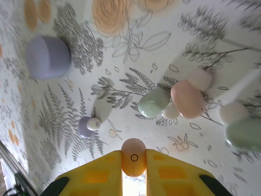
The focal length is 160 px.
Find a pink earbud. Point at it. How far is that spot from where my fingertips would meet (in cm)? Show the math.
Where the fingertips would meet: at (133, 158), depth ≈ 9.3 cm
Pink earbud: at (133, 148), depth ≈ 8.8 cm
Forward = object depth − fingertip depth = 8.8 − 9.3 = -0.5 cm
Right of the fingertips ≈ 0.0 cm
Down from the fingertips ≈ -0.8 cm
Distance = √(forward² + right² + down²) = √((-0.5)² + 0.0² + (-0.8)²) = 0.9 cm
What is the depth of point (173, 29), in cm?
9.2
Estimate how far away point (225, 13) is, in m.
0.075
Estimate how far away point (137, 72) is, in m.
0.114
